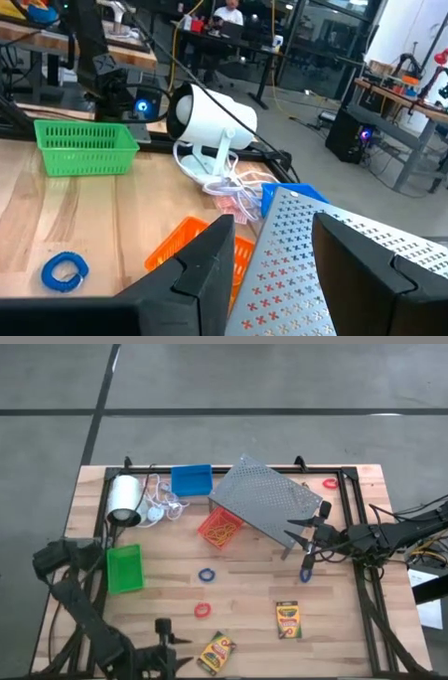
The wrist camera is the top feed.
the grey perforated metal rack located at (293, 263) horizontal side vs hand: right
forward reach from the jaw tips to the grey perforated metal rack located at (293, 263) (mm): 155
